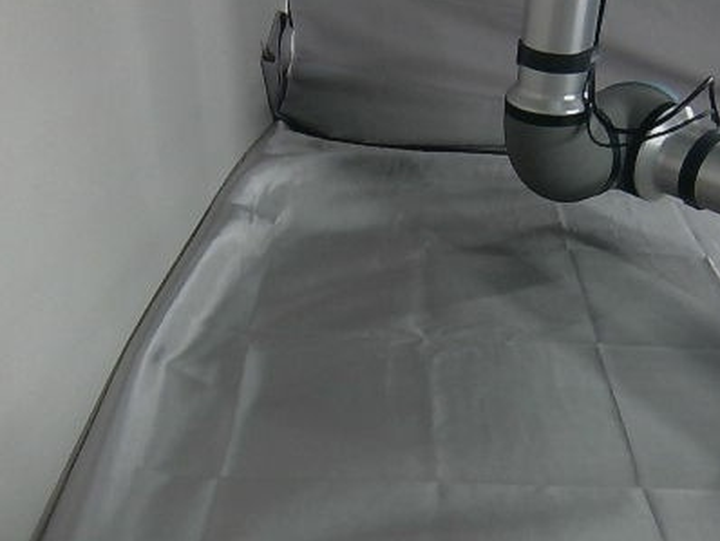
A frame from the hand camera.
**Tell me the distance between the camera and the spot at pixel (x=695, y=373).**
0.832 m.

**At what distance from the camera does the spot at pixel (x=221, y=275) appear?**
0.927 m.

**How far off is the spot at pixel (x=237, y=458) from whoever took this picture?**
0.713 m.

**Would you say the spot at pixel (x=684, y=199) sits under 2 m away from the camera? (yes/no)**
Yes.

**Measure the spot at pixel (x=194, y=417) to the spot at pixel (x=684, y=199), straight line.**
0.587 m.

**The spot at pixel (x=194, y=417) and the spot at pixel (x=626, y=132): which is further from the camera?**
The spot at pixel (x=626, y=132).

